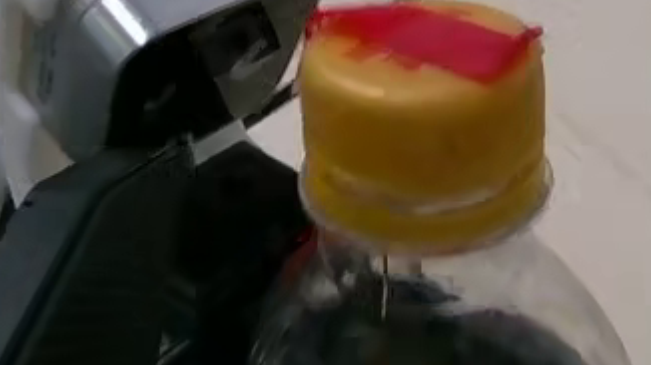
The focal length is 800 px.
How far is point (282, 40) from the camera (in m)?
0.13
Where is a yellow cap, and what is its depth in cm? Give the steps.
Location: (422, 136)
Edges: (421, 3), (426, 252)
Apparent span = sqrt((426 - 421)^2 + (252 - 3)^2) = 249 px
Physical span ≈ 2.7 cm
Depth = focal length * physical span / apparent span = 800 * 2.7 / 249 = 8.7 cm
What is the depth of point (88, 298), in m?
0.07
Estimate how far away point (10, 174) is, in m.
0.17
